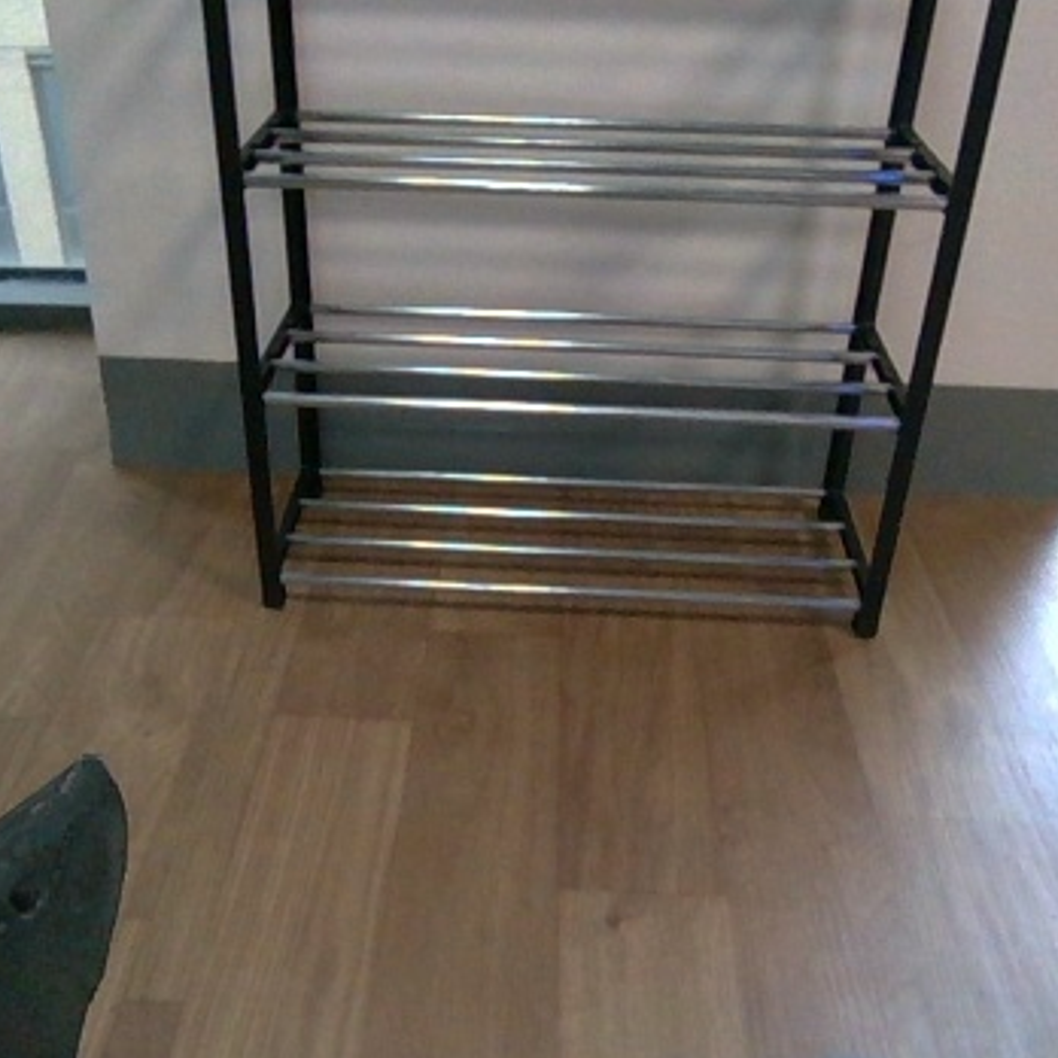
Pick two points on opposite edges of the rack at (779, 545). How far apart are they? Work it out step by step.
True span ~ 47.0 cm
Edges: (223, 217), (968, 217)
Span in pixels = 968 - 223 = 745 px
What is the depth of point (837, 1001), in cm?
65.5
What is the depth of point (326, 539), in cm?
102.7
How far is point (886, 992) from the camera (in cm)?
66.0
